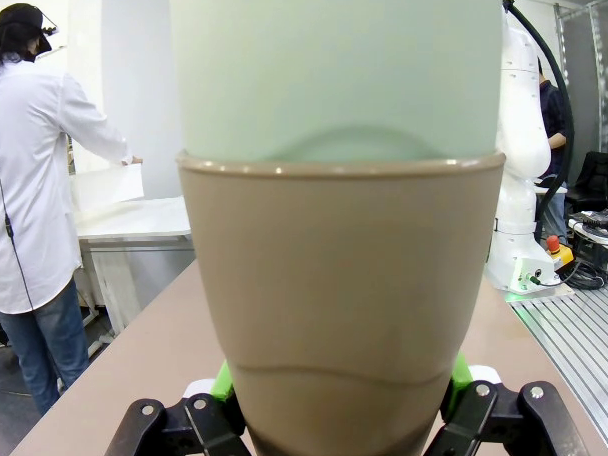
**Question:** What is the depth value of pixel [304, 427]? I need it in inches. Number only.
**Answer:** 3.2

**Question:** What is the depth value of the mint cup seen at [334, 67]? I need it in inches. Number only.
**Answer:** 2.1

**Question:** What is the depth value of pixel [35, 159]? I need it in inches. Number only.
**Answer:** 29.3

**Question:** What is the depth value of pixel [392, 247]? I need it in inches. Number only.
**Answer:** 2.4

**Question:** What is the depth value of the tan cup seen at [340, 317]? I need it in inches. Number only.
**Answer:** 2.6

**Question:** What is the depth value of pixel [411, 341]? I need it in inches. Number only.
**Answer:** 2.8

